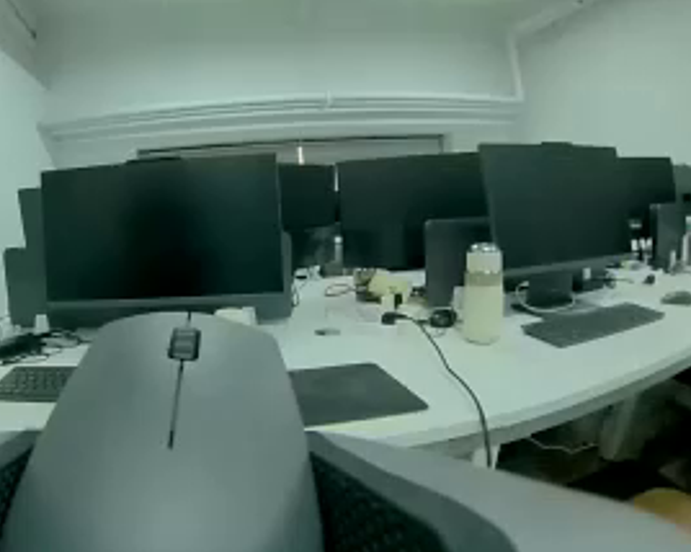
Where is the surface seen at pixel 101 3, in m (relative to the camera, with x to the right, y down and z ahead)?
(-2.148, -2.781, 2.808)

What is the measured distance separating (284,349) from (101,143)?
331.4 centimetres

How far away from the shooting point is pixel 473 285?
921 millimetres

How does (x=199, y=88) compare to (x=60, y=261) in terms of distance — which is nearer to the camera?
(x=60, y=261)

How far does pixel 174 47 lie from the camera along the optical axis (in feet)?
10.400

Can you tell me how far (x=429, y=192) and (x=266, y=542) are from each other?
138.8cm

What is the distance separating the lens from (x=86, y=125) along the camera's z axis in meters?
2.839

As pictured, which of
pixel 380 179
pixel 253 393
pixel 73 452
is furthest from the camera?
pixel 380 179

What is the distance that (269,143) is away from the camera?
3.747 meters

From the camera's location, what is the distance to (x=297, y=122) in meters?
3.713

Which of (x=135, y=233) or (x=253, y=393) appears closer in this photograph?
(x=253, y=393)

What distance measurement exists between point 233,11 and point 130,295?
3785 millimetres

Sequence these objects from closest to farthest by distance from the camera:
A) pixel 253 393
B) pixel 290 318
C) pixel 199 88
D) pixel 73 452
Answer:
pixel 73 452 < pixel 253 393 < pixel 290 318 < pixel 199 88

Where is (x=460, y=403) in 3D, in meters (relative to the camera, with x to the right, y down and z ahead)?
(0.185, 0.194, 0.644)

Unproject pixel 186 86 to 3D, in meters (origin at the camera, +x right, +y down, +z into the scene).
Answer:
(-1.373, -1.824, 3.241)

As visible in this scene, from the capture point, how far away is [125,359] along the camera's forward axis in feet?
0.313

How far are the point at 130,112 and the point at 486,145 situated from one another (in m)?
3.184

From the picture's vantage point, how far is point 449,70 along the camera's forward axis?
417.9cm

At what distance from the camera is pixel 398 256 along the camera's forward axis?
1.412 metres

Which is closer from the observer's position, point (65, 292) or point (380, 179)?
point (65, 292)

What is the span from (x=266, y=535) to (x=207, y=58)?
405.4cm

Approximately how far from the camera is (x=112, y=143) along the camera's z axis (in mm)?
3059

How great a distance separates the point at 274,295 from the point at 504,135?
4.553 meters
